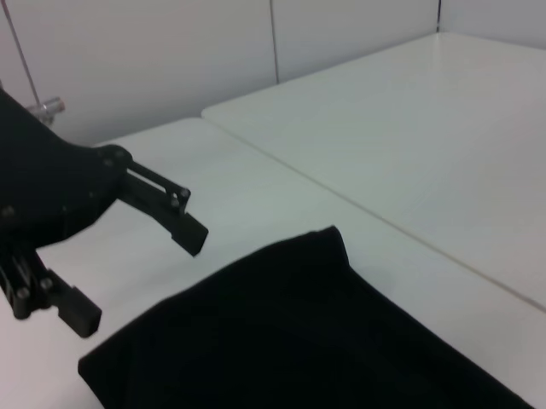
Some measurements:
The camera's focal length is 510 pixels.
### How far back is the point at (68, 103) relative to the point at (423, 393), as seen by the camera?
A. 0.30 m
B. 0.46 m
B.

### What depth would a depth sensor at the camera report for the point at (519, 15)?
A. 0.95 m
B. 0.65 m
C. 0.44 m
A.

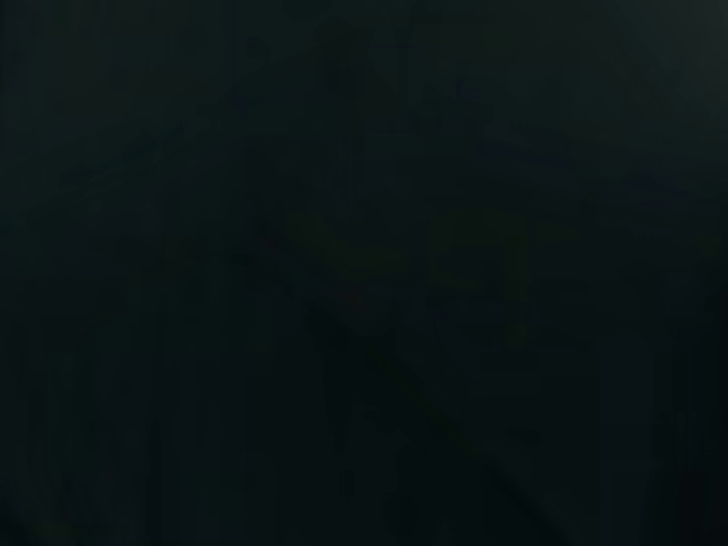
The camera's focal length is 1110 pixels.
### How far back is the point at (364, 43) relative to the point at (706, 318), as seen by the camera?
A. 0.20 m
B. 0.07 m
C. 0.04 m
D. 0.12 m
B.

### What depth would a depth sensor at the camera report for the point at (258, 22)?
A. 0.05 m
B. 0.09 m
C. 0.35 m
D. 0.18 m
C.

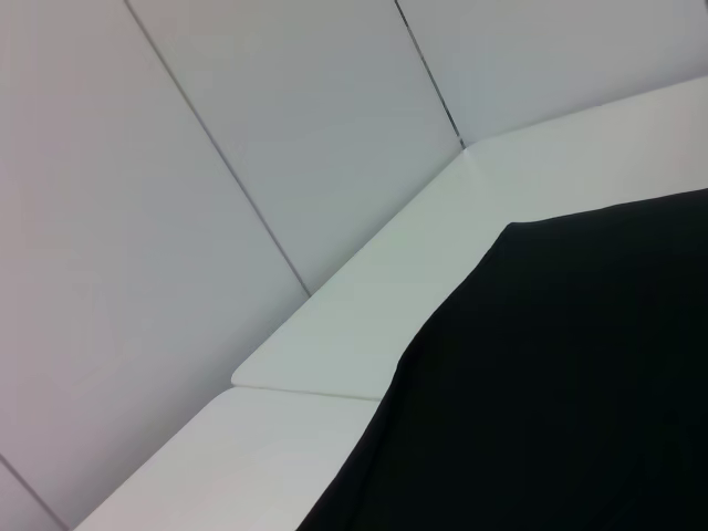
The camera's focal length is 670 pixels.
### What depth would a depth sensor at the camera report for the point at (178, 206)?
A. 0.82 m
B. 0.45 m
A.

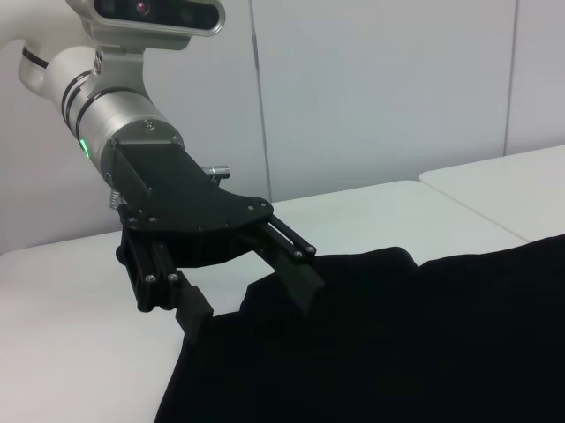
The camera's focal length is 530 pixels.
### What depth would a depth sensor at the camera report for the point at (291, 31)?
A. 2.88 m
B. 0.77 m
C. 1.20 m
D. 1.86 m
B.

